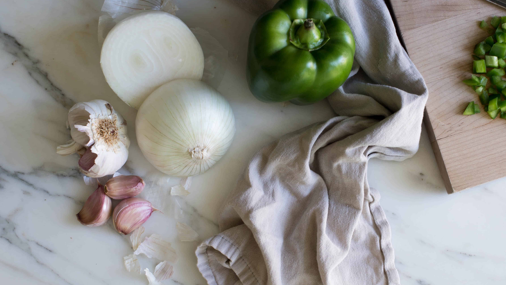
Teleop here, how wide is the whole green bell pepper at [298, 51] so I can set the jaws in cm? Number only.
9.5
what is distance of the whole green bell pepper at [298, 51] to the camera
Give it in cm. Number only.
49.1
